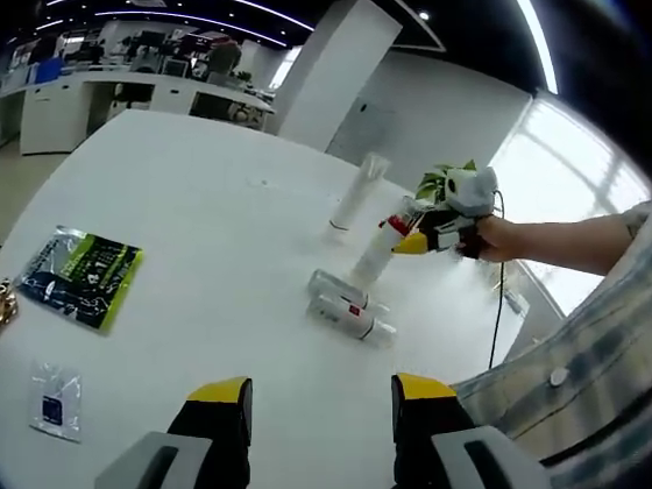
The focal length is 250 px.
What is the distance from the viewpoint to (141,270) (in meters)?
0.218

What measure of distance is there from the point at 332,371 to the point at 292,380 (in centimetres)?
5.0

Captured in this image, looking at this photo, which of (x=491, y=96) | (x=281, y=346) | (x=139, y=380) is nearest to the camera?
(x=139, y=380)

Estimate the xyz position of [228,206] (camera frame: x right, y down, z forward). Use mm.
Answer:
(-168, -68, 404)

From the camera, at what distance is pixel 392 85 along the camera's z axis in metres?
2.978

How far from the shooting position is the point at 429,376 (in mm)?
303

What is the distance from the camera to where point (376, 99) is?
318.9 centimetres

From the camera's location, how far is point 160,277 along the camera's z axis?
0.226 m

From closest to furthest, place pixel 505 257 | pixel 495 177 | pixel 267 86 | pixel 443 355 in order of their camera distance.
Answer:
pixel 495 177 → pixel 505 257 → pixel 443 355 → pixel 267 86

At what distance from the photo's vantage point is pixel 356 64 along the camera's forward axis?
7.459 ft

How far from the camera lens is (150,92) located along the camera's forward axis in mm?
1947

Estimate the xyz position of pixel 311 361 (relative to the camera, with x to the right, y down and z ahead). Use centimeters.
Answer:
(-1.5, 12.5, 24.2)

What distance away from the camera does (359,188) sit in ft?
1.388

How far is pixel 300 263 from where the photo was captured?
0.373 meters

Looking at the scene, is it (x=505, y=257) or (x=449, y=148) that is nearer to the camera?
(x=505, y=257)

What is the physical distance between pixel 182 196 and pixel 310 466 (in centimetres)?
41.9

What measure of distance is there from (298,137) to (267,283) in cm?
276.9

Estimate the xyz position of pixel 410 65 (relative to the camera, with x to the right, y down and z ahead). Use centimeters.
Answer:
(122.9, -263.3, 273.9)

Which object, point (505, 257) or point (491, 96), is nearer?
point (505, 257)

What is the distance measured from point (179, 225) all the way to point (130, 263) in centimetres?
10.6

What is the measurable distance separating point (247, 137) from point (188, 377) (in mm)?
844

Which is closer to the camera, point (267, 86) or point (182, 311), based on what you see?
point (182, 311)

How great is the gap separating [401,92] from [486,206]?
3403 mm
